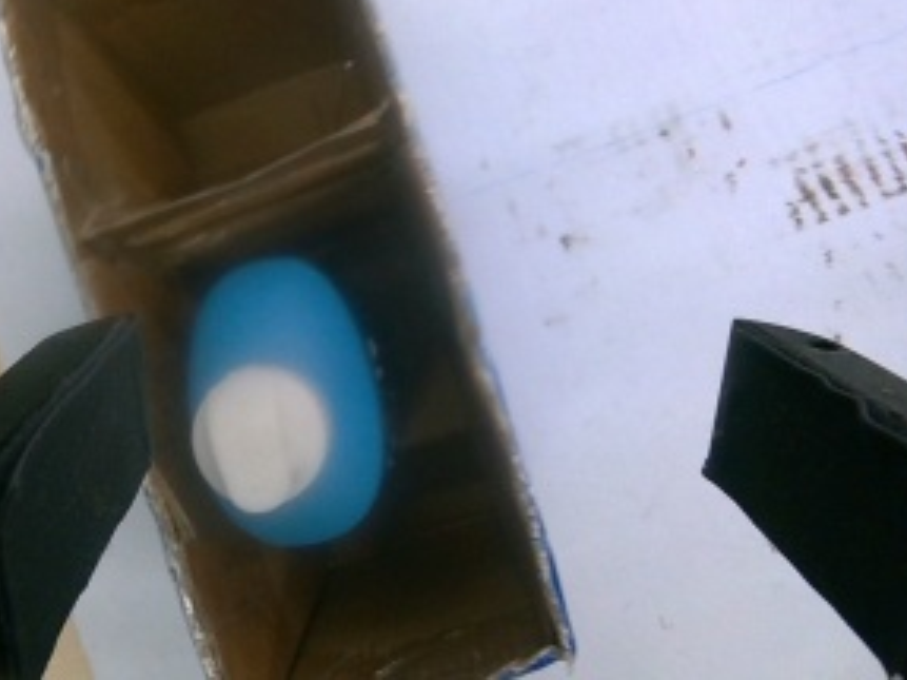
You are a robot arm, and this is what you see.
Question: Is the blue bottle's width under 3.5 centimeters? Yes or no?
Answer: No.

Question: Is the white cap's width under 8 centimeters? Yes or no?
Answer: Yes.

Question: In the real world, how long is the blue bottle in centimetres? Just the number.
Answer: 8

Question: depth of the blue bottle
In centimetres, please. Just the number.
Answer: 16

